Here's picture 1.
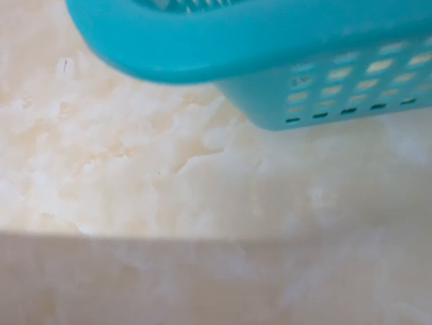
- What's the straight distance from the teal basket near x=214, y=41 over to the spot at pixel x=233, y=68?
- 6 millimetres or so.
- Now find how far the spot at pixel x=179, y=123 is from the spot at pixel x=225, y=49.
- Around 120 millimetres.
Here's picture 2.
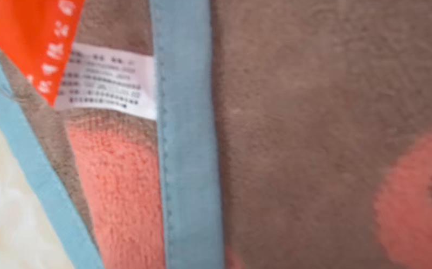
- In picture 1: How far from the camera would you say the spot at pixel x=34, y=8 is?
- Approximately 235 millimetres.
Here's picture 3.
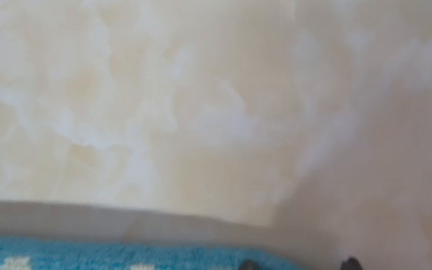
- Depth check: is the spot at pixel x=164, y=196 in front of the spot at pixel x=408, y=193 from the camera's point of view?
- no
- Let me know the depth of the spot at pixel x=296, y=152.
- I'd say 103 millimetres.
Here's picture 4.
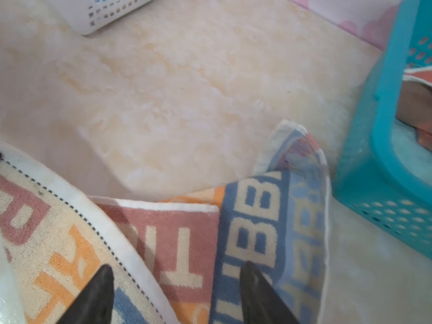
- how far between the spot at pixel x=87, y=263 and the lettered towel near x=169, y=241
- 64 millimetres
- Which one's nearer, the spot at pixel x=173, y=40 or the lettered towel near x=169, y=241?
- The lettered towel near x=169, y=241.
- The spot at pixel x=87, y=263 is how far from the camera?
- Close to 162 millimetres.
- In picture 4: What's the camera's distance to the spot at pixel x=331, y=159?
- Its depth is about 292 millimetres.
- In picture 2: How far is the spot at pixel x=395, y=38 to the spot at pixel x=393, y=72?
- 7 millimetres
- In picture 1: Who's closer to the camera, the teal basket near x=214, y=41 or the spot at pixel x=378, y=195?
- the teal basket near x=214, y=41
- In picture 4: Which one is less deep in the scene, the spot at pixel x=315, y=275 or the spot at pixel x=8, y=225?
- The spot at pixel x=8, y=225, by the look of it.
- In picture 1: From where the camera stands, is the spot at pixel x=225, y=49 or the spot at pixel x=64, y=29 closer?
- The spot at pixel x=225, y=49 sits closer.
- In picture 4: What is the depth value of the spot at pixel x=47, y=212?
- Somewhere near 156 millimetres.
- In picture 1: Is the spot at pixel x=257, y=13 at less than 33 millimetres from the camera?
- no
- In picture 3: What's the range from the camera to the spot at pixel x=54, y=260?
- It's roughly 128 millimetres from the lens.
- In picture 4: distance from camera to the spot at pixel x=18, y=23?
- 261 millimetres, roughly.
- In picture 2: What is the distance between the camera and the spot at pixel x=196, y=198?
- It's 92 millimetres away.
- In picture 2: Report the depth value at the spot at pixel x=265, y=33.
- Estimated at 90 millimetres.
